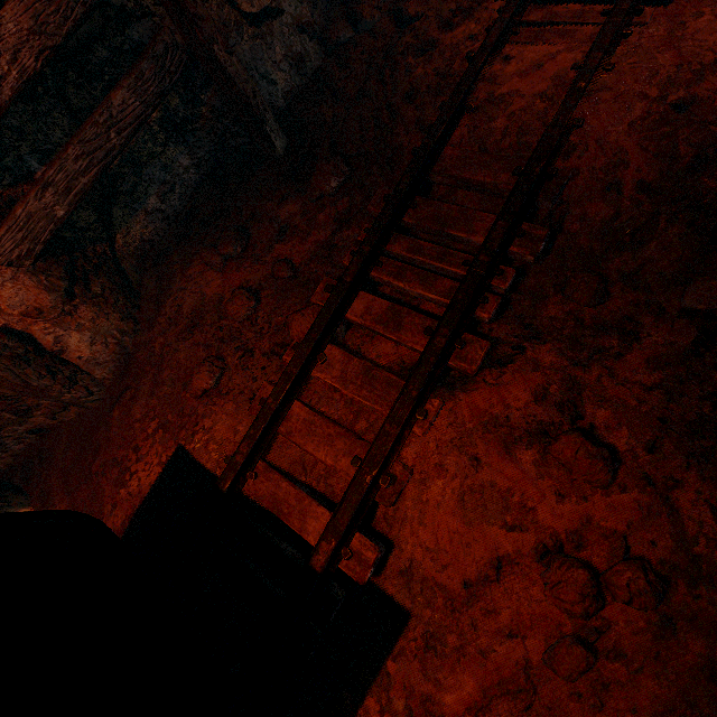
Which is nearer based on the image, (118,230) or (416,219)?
(416,219)

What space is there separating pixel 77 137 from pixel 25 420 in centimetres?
213

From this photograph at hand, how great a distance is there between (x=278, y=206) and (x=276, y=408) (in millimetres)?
1903

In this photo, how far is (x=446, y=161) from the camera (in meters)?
2.43

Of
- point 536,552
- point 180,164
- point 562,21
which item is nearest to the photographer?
point 536,552

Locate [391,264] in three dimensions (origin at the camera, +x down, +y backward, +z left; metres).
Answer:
(-0.60, -2.31, -0.21)

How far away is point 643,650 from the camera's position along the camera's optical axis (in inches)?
59.9

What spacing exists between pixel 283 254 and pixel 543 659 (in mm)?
2930

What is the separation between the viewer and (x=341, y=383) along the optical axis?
216cm

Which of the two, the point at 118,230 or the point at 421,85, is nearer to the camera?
the point at 421,85

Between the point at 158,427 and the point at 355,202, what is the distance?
2269 mm

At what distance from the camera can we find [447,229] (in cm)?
227

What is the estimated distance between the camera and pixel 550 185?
2141 millimetres

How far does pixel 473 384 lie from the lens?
200cm

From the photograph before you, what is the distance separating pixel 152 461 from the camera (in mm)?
2465

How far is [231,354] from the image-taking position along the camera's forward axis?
2619 millimetres

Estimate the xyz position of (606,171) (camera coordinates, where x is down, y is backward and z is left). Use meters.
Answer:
(-1.11, -2.12, -1.47)

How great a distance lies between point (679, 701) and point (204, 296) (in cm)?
345

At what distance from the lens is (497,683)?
5.44 ft

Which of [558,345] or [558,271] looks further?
[558,271]

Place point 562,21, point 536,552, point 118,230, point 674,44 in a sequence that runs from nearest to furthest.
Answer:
1. point 536,552
2. point 674,44
3. point 562,21
4. point 118,230

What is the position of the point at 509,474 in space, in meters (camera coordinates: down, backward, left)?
(0.56, -1.75, -0.73)

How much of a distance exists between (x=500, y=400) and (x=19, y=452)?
377cm
